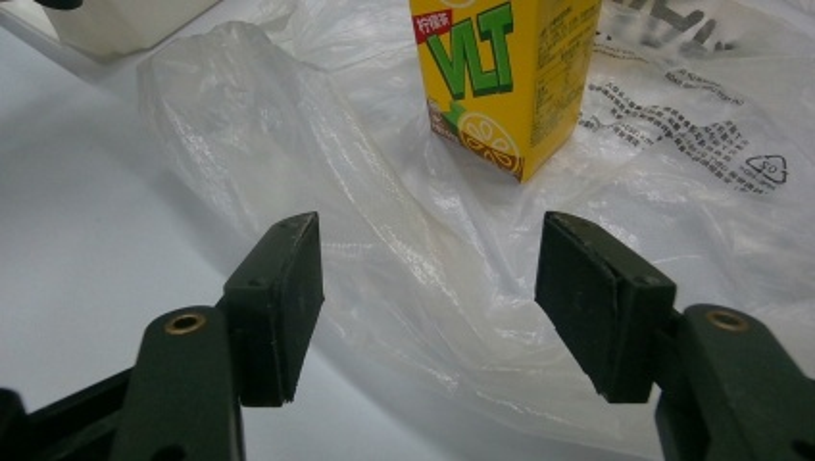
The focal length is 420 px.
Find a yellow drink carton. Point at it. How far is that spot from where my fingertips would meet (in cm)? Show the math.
Where the fingertips would meet: pixel (439, 254), depth ≈ 11.2 cm
Yellow drink carton: pixel (504, 48), depth ≈ 15.0 cm
Forward = object depth − fingertip depth = 15.0 − 11.2 = 3.8 cm
Right of the fingertips ≈ 2.6 cm
Down from the fingertips ≈ -7.2 cm
Distance = √(forward² + right² + down²) = √(3.8² + 2.6² + (-7.2)²) = 8.5 cm
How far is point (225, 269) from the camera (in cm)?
20.4
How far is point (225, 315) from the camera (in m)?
0.07
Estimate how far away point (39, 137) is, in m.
0.30
